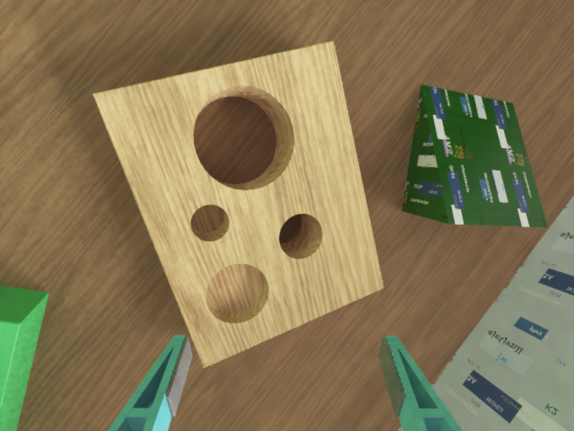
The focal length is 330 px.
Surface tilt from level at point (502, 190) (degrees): 27°
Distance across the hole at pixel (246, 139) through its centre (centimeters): 4.9cm
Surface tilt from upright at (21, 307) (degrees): 0°
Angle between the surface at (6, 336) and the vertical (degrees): 90°
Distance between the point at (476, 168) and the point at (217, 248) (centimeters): 17.2cm
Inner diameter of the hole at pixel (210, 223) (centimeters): 1.9cm
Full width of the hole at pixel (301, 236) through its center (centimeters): 2.5cm
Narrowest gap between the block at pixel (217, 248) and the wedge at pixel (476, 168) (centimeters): 4.3cm
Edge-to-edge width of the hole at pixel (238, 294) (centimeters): 3.3cm
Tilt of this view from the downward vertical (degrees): 21°
